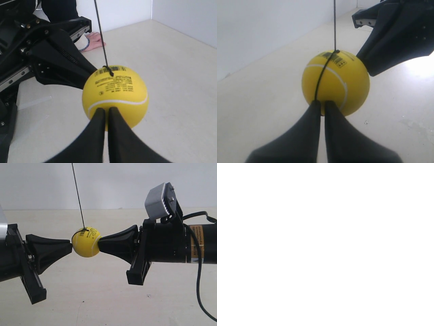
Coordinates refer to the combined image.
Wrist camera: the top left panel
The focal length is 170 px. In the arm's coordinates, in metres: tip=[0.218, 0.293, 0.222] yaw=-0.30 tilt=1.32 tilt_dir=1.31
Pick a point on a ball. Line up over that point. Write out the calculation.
Ball: pixel (115, 92)
Going straight down, the gripper lands at: (107, 118)
Offset right in the image ≈ 0.007 m
Offset up in the image ≈ 0.006 m
Image right, in the arm's axes = (cos(yaw), sin(yaw)) = (cos(-0.30), sin(-0.30)) = (0.955, -0.296)
Image up, in the arm's axes = (-sin(yaw), cos(yaw)) = (0.296, 0.955)
Move = offset right · image right + offset up · image up = 0.007 · (0.955, -0.296) + 0.006 · (0.296, 0.955) = (0.008, 0.004) m
Goal = tip + move = (0.218, 0.293) + (0.008, 0.004) = (0.226, 0.297) m
Distance to move = √(0.008² + 0.004²) = 0.009 m
Lined up already (within 0.02 m)? 0.009 < 0.02, so yes
